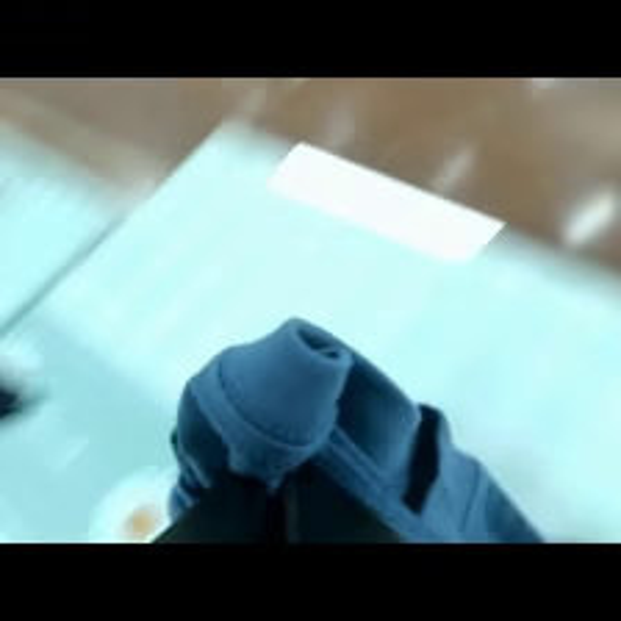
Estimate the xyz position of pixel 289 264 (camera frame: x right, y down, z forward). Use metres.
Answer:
(0.024, -0.098, 0.774)

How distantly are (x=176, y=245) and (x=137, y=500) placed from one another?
1.154 feet

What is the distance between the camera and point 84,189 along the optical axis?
3.223 ft

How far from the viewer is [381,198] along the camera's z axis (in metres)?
0.779

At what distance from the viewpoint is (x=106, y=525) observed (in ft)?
2.187

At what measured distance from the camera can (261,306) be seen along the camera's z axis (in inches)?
29.72

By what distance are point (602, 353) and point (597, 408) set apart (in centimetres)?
5.9

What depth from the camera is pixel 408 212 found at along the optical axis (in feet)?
2.472

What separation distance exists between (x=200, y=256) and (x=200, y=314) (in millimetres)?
93

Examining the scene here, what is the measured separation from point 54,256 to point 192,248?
0.229m

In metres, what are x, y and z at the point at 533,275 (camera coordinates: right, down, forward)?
(0.273, -0.072, 0.658)

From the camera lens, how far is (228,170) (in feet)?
2.948

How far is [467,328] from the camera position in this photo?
0.649 m

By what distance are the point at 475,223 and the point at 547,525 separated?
34.2cm

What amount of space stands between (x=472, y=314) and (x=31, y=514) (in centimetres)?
52.3

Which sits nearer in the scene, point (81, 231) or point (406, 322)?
point (406, 322)

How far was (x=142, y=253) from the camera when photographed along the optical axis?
0.868 m

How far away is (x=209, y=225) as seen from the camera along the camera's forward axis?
0.854 meters

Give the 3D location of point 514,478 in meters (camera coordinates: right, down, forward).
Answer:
(0.214, 0.117, 0.557)
